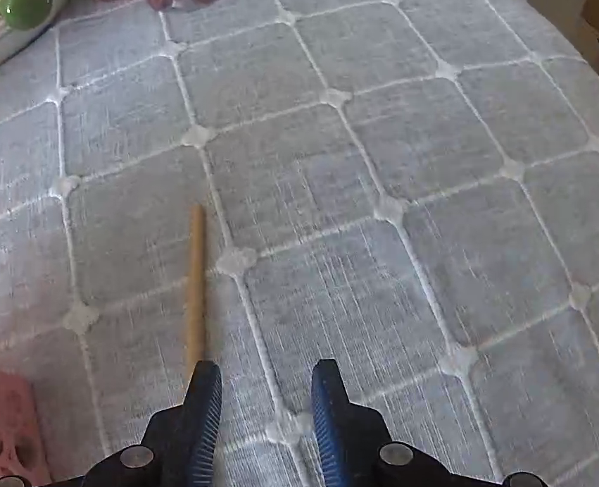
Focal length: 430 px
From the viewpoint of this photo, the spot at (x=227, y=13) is 24.5 centimetres away.
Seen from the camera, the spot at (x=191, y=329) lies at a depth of 16.7 centimetres.
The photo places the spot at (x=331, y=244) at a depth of 18.4 centimetres.
